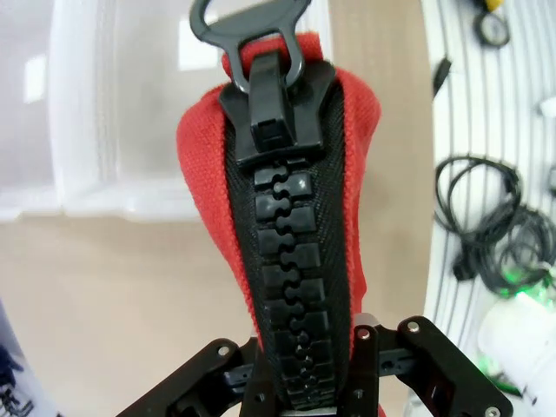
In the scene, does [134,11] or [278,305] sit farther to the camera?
[134,11]

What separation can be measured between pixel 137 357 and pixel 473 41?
624 mm

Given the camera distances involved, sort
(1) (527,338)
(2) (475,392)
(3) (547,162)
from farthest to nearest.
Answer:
(3) (547,162) > (1) (527,338) > (2) (475,392)

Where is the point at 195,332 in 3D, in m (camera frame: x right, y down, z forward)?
(-0.092, 0.130, 0.321)

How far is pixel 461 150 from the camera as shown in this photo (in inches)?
15.01

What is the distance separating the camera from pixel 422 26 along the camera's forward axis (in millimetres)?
231

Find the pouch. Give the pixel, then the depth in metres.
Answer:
[347, 130], 0.078 metres

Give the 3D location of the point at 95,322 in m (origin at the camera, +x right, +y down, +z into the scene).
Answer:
(-0.229, 0.137, 0.332)

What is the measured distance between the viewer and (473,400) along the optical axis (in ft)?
0.208

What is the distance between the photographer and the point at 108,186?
0.830ft

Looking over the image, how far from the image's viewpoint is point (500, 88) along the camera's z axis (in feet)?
1.164

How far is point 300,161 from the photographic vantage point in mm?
70

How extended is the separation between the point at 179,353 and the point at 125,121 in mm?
260

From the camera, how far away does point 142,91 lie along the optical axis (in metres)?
0.260

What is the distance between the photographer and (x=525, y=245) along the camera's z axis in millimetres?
384

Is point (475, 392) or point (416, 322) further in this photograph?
point (416, 322)

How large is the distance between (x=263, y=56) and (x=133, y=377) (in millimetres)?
422

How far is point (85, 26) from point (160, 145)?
137 millimetres
